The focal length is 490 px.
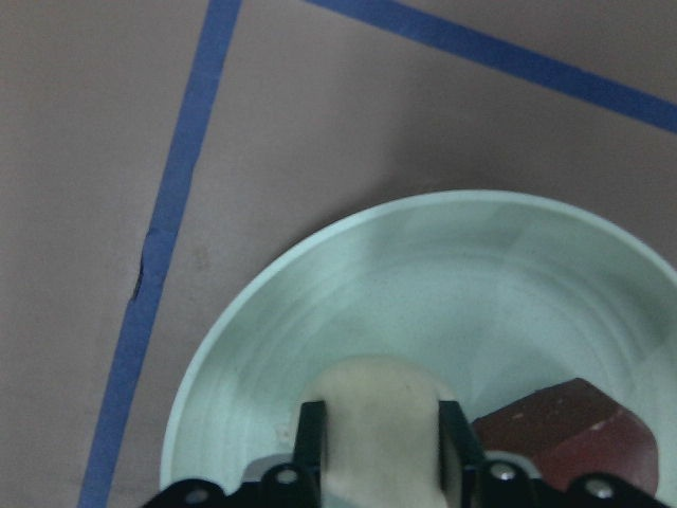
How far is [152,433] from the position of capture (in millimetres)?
179

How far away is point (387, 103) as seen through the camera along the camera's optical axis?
0.553ft

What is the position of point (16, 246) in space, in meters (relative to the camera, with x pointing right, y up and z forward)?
(-0.111, 0.002, 0.166)

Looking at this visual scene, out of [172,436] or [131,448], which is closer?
[172,436]

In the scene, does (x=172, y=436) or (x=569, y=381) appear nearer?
(x=172, y=436)

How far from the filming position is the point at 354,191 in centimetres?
17.2

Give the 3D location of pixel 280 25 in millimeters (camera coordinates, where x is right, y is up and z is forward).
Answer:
(-21, 76, 163)

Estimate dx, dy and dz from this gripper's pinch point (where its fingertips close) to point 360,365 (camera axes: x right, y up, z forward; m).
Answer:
(-0.006, 0.021, 0.004)

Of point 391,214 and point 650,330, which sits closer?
point 391,214

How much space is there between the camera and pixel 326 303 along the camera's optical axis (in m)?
0.171

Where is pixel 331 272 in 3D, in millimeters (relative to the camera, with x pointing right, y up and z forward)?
(-4, -6, 163)

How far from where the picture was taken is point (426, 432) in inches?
5.71

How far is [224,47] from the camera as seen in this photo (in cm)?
16.2

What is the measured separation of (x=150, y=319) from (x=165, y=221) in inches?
1.38

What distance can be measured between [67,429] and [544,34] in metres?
0.220

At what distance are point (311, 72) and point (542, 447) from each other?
0.466ft

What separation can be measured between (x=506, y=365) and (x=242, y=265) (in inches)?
4.07

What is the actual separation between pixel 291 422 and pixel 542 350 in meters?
0.096

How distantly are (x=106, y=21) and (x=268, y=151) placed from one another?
6.6 cm

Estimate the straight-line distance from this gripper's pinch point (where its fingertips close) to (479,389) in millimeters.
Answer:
45

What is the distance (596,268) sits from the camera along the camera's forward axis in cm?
16.8

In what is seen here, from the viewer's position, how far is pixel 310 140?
16.8 cm

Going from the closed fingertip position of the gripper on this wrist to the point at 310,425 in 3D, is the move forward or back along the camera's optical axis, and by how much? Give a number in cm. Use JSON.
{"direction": "back", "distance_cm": 2.1}

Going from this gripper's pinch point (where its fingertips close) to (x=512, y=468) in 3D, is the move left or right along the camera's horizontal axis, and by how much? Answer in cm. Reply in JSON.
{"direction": "right", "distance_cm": 2.7}

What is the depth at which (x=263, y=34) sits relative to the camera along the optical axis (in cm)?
16.3
